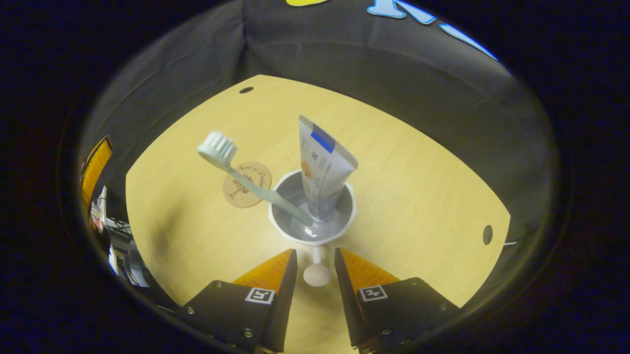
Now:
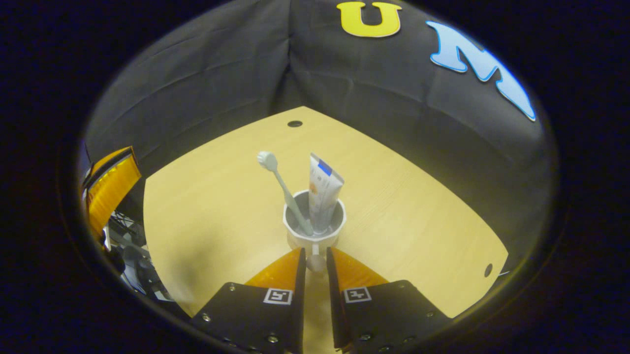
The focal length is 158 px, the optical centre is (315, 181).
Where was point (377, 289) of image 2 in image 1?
on the gripper
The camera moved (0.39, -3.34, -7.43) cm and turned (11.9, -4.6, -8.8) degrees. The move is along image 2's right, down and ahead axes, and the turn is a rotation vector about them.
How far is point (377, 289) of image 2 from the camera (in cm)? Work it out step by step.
Same point in image 1: it moves with the camera, so can't triangulate
Depth ≈ 6.2 cm
